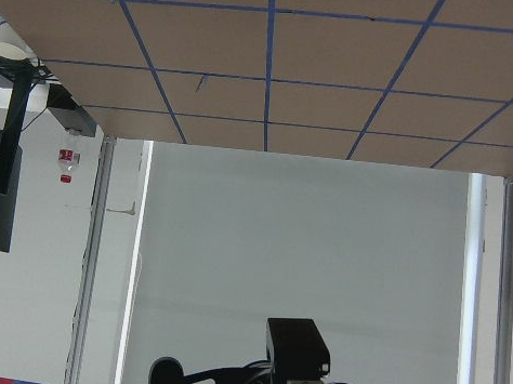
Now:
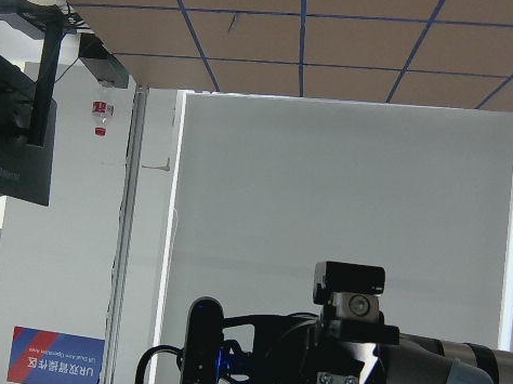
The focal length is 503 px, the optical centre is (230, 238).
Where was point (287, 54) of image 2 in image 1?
[252, 113]
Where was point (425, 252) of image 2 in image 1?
[386, 299]
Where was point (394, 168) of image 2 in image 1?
[355, 216]
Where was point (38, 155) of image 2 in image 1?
[1, 202]
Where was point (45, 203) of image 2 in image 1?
[6, 250]
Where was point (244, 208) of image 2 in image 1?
[208, 253]
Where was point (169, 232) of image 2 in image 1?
[133, 275]
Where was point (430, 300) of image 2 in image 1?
[390, 346]
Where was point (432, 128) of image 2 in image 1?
[390, 179]
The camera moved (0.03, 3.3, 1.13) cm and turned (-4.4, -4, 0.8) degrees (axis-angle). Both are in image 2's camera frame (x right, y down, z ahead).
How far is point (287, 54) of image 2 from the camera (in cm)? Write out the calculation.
In image 1: (252, 113)
Lens distortion: small
Corrected for the turn = (252, 113) rotated by (4.4, 4, -0.8) degrees = (286, 70)
Parallax in y = 70 - 54 = 16 px
Pixels from centre = 70 - 238 = -168 px
Depth = (focal length * move down - pixels from centre * move ahead) / parallax = (503 * 3.3 - (-168) * 1.13) / 16 = (1659.9 - (-189.84)) / 16 = 1849.74 / 16 = 115.6 cm
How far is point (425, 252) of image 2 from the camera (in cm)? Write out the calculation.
In image 1: (386, 299)
Lens distortion: small
Corrected for the turn = (386, 299) rotated by (4.4, 4, -0.8) degrees = (425, 259)
Parallax in y = 259 - 252 = 7 px, too small to triangulate
Estimated depth ~ 244.2 cm
